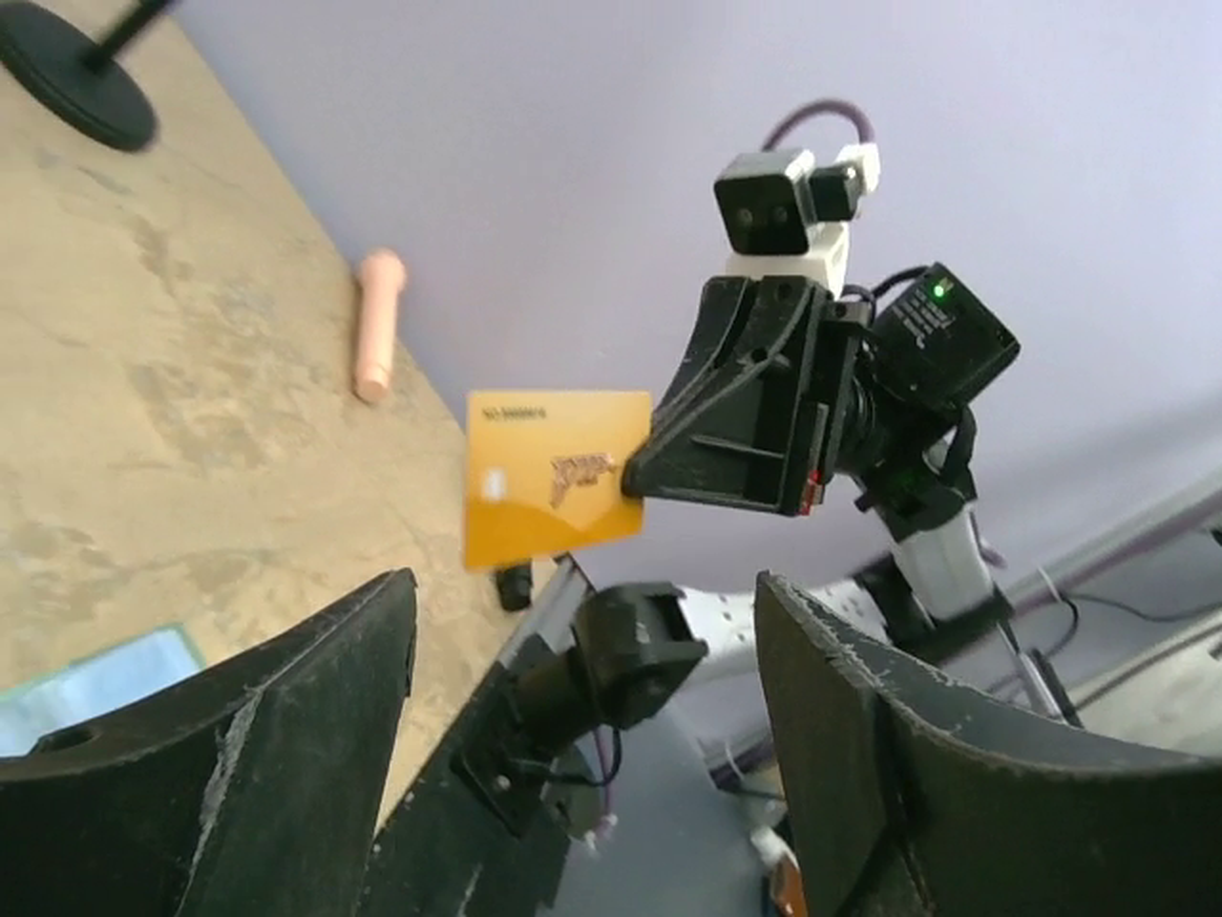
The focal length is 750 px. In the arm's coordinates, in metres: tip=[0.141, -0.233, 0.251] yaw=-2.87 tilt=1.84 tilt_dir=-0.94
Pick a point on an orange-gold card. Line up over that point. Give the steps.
Orange-gold card: pixel (545, 449)
Where the gripper would land: below the picture
Error right in the picture ~ -0.003 m
Error up in the picture ~ 0.094 m
Picture right, in the arm's axes = (cos(yaw), sin(yaw)) = (cos(-2.87), sin(-2.87)) = (-0.963, -0.268)
Picture up, in the arm's axes = (-sin(yaw), cos(yaw)) = (0.268, -0.963)
Move = error right * picture right + error up * picture up = -0.003 * (-0.963, -0.268) + 0.094 * (0.268, -0.963) = (0.028, -0.090) m
Target = tip + move = (0.141, -0.233) + (0.028, -0.090) = (0.169, -0.323) m
Distance to move = sqrt(0.028**2 + (-0.090)**2) = 0.094 m
Lined up to begin with (within 0.02 m)? 0.094 >= 0.02, so no
